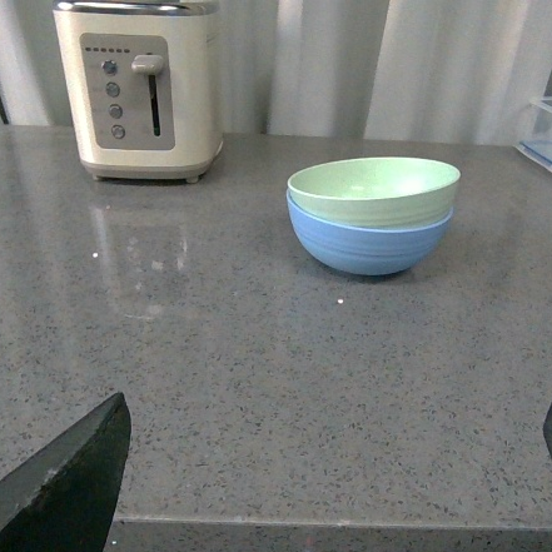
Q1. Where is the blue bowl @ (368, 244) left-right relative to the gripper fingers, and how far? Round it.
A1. Best guess: 5 centimeters to the right.

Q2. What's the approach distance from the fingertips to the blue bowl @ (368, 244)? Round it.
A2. Something like 26 centimeters.

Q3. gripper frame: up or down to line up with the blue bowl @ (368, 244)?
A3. It's down.

